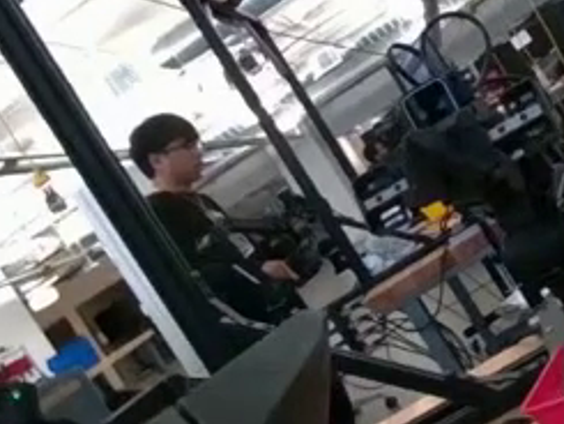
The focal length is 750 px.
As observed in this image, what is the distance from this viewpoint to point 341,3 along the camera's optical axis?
4.97 m

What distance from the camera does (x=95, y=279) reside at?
17.213 ft

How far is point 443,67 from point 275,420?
632mm

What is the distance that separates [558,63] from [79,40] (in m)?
3.06

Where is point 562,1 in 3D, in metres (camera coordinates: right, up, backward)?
(1.881, 1.415, -4.796)

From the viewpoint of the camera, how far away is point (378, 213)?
67.0 cm

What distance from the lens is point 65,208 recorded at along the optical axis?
525.5cm

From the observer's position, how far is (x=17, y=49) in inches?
32.69

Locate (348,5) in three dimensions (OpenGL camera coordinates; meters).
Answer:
(0.456, 1.369, -4.962)

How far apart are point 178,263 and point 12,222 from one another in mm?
4738

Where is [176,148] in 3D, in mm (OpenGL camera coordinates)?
(-261, 161, -1964)

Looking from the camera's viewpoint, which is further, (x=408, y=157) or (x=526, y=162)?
(x=526, y=162)

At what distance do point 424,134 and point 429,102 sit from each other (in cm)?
7.1

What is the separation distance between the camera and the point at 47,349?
17.188 ft

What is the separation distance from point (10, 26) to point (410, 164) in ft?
1.56

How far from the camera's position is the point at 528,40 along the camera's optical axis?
4.88 metres

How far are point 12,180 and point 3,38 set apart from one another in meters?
4.66

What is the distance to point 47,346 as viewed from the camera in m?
5.24

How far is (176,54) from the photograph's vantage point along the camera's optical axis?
485.4 cm
